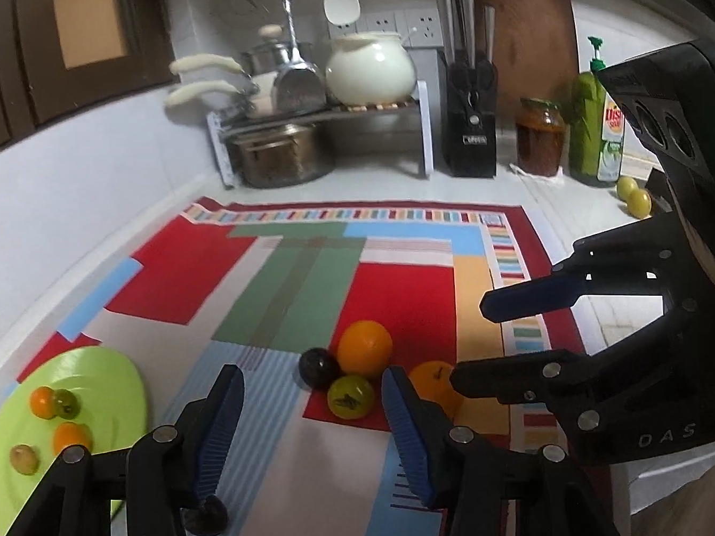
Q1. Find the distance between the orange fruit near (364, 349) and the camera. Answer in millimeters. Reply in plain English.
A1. The camera is separated from the orange fruit near (364, 349) by 204 millimeters.

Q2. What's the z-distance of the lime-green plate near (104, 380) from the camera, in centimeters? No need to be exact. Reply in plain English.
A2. In camera coordinates, the lime-green plate near (104, 380) has a depth of 24 centimeters.

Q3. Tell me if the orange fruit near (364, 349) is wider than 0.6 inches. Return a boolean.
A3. true

